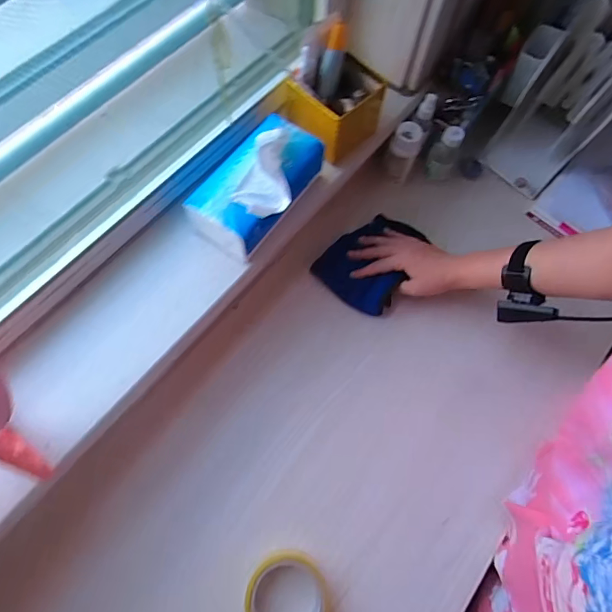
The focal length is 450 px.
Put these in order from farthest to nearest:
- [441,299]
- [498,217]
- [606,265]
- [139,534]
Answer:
1. [498,217]
2. [441,299]
3. [139,534]
4. [606,265]

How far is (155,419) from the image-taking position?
617mm

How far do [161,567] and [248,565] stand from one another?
0.360 ft

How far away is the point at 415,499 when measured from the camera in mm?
613

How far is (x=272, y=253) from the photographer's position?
0.623 metres

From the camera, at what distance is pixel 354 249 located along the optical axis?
27.97 inches

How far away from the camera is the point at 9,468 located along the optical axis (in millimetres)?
445

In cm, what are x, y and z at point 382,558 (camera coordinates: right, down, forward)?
(10.1, 33.4, 59.1)

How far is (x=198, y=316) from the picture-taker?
1.892ft

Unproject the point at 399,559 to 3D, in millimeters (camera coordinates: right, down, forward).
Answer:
(125, 336, 591)

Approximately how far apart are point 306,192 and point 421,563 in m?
0.521

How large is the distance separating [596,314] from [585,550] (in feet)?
1.141

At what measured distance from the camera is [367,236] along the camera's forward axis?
72.2 cm

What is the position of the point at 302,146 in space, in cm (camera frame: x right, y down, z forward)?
(-0.5, -21.0, 58.5)

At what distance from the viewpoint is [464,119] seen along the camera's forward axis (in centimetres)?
76.0

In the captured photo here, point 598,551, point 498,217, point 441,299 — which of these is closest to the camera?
point 598,551

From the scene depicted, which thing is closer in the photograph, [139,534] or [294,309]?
[139,534]

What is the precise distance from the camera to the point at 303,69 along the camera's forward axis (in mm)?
570

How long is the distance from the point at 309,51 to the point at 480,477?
608mm

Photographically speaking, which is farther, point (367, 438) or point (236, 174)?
point (367, 438)

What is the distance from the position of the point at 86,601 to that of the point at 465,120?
2.933 feet

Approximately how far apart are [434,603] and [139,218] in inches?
24.27
